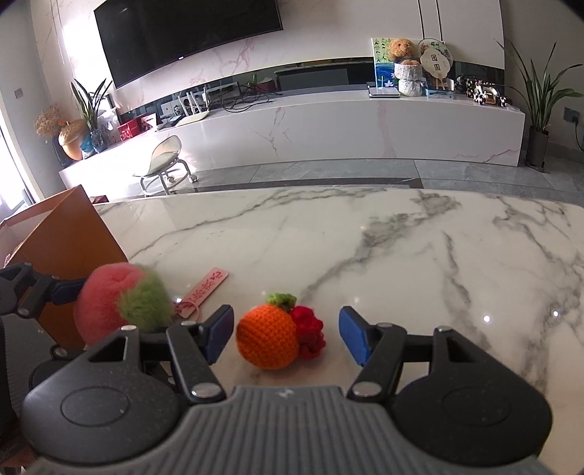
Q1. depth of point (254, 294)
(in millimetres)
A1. Estimated at 224 millimetres.

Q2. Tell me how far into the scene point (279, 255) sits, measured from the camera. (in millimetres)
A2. It's 253 millimetres away.

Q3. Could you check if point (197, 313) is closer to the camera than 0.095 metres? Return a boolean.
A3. False

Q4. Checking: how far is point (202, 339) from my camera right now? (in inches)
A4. Point (202, 339) sits about 4 inches away.

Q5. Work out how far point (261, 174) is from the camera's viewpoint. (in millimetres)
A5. Roughly 1323 millimetres.

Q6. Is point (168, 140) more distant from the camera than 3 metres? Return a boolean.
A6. False

